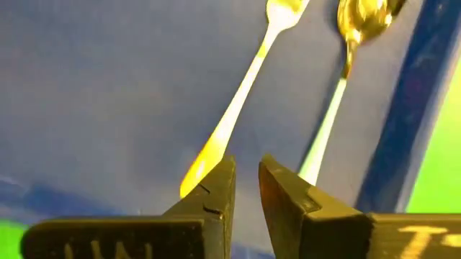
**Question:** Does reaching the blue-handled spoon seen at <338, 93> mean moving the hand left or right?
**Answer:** right

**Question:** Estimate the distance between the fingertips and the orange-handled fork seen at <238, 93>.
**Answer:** 76 mm

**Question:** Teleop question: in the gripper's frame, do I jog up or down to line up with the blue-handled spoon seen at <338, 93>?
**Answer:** up

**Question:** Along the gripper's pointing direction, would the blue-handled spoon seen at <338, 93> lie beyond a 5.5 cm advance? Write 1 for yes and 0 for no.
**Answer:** 1

